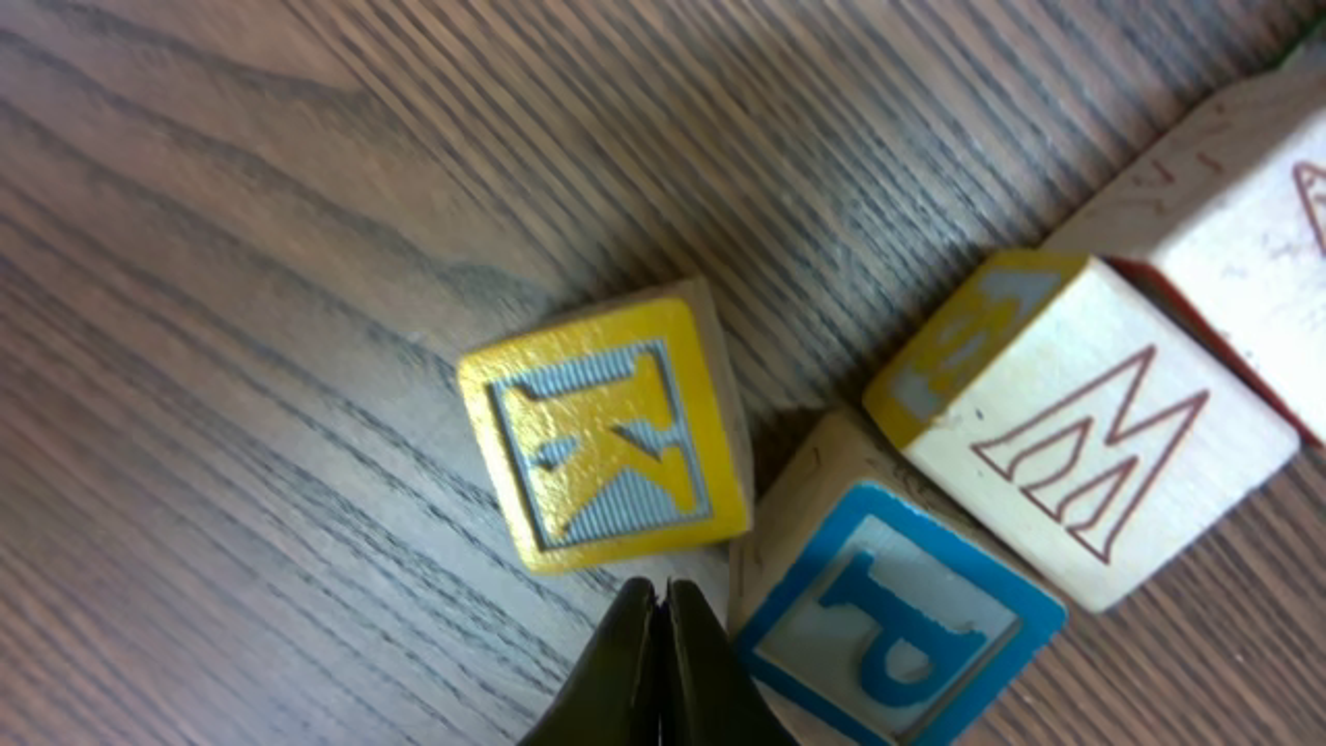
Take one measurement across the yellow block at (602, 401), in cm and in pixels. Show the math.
True size ≈ 3.0 cm
Edge pixels: (578, 317), (646, 552)
Apparent size = √((646 − 578)² + (552 − 317)²) = 245 px
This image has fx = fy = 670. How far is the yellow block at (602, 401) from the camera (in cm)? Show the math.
Distance from the camera = focal length × true size ÷ apparent size = 670 × 3.0 ÷ 245 = 8.2 cm
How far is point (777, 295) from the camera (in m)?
0.10
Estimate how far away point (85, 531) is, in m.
0.13
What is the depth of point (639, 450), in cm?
8.0
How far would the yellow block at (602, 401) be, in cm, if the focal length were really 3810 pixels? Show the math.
Distance from the camera = focal length × true size ÷ apparent size = 3810 × 3.0 ÷ 245 = 46.7 cm
